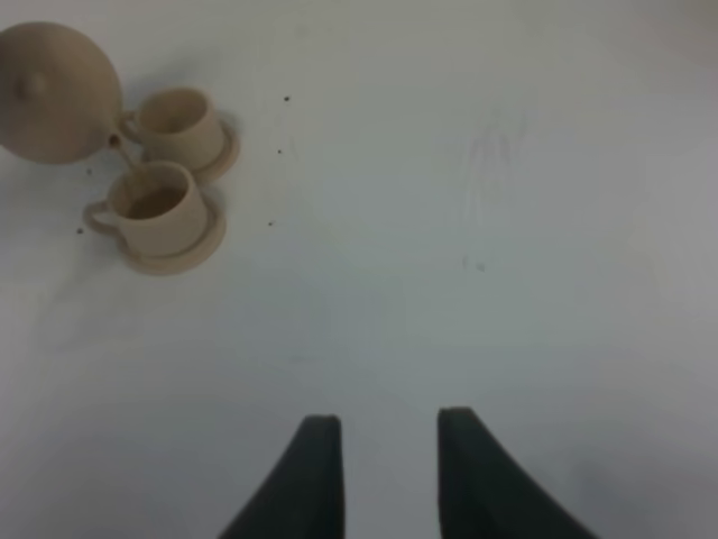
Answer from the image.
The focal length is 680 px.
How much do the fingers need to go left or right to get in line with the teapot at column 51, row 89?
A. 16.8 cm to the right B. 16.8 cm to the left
B
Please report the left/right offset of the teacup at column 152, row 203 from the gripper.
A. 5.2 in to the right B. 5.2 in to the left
B
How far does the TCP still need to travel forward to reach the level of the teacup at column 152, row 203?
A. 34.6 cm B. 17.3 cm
A
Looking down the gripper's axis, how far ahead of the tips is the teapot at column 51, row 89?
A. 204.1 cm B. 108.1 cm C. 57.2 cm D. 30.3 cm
D
